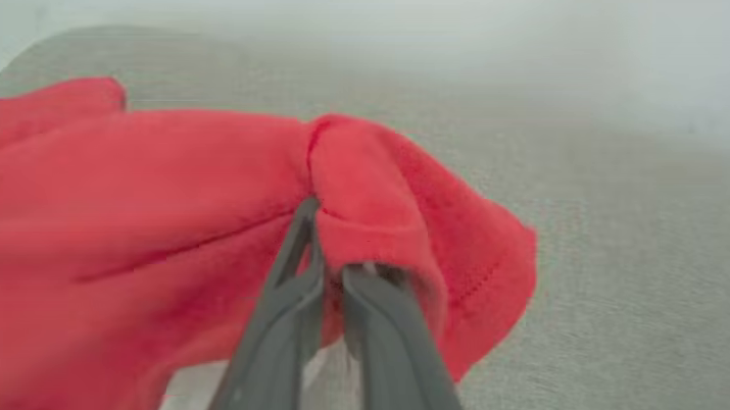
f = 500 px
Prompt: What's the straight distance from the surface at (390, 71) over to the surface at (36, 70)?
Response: about 23.0 centimetres

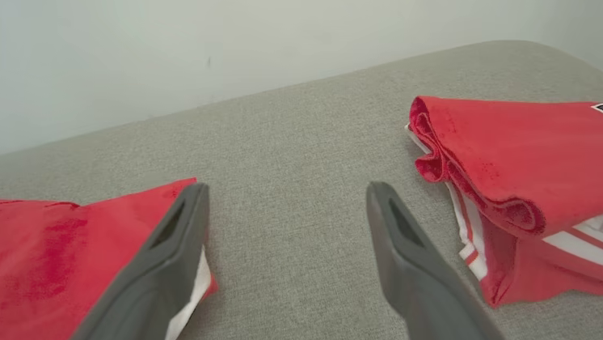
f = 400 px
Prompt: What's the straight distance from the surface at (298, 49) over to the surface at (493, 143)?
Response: about 39.8 centimetres

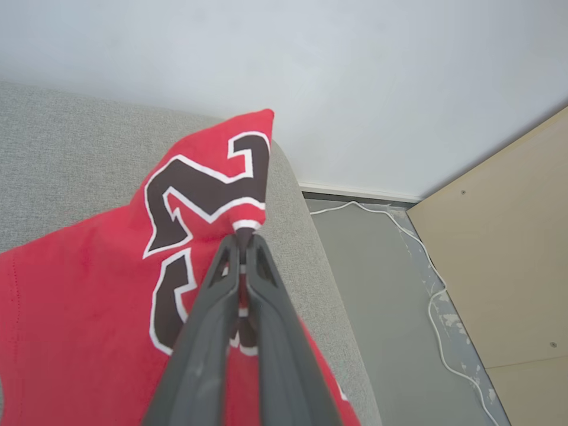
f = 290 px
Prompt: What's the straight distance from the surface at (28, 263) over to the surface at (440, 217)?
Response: about 110.3 centimetres

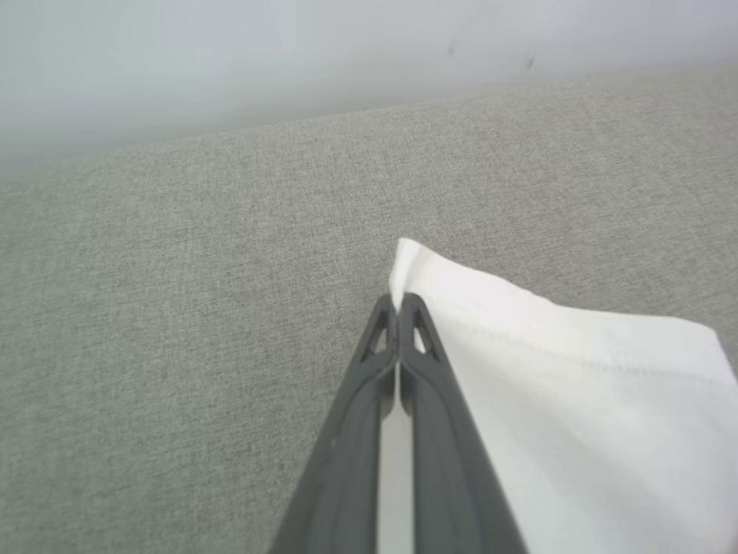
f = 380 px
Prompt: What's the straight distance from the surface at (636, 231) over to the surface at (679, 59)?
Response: about 36.8 centimetres

